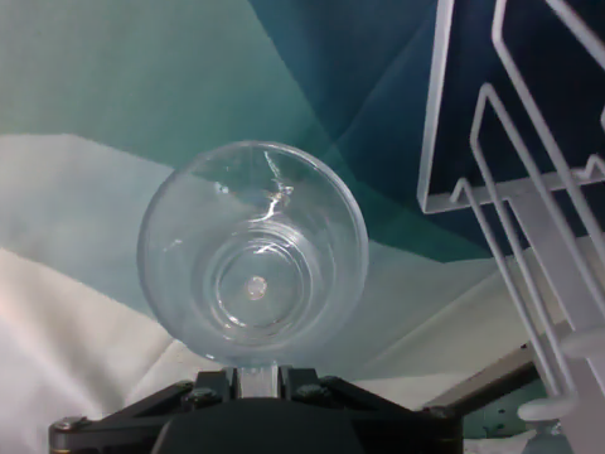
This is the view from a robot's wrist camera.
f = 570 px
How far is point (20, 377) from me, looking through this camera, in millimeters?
Roughly 479mm from the viewpoint.

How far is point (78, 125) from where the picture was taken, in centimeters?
About 28.7cm from the camera.

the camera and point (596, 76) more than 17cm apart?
yes

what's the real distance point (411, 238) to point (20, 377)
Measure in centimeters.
Approximately 34.8cm.

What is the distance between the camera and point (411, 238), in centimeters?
Approximately 42.3cm.

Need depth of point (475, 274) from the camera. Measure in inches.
Roughly 18.9in.

